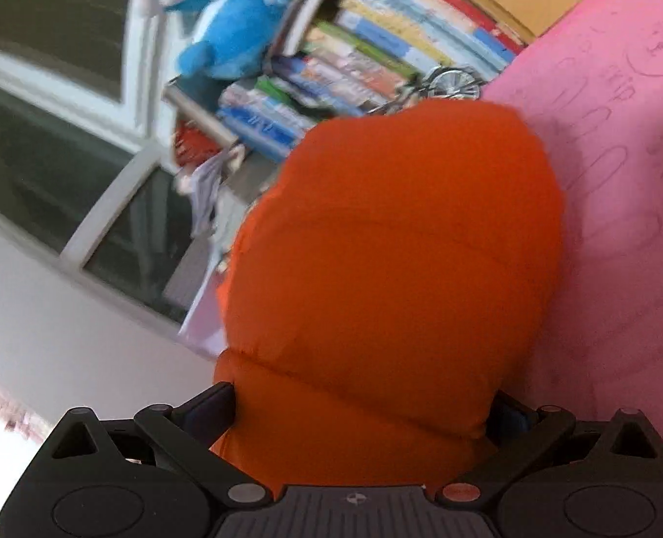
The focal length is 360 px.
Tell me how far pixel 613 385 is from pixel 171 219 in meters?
0.943

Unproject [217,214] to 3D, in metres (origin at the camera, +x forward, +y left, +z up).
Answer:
(0.645, 0.208, 0.103)

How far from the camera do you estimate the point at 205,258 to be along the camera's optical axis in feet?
2.821

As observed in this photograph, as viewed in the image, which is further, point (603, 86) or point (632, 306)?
point (603, 86)

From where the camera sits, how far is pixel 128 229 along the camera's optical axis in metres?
0.808

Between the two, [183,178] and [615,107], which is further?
[183,178]

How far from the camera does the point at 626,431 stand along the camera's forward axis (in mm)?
61

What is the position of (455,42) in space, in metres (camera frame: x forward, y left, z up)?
(0.362, -0.142, 0.278)

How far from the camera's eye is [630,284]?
0.374 ft

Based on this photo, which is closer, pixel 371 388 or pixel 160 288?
pixel 371 388

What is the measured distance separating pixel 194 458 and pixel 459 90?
451mm

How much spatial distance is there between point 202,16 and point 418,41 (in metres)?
0.307

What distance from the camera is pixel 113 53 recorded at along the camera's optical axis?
735mm

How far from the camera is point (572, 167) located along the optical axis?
0.589 feet

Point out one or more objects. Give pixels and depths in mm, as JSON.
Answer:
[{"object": "miniature bicycle", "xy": [441, 86], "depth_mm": 403}]

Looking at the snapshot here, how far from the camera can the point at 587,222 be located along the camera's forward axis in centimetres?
15.2

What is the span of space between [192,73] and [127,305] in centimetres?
51.1

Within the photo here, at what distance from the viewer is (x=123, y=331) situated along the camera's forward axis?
0.689 metres
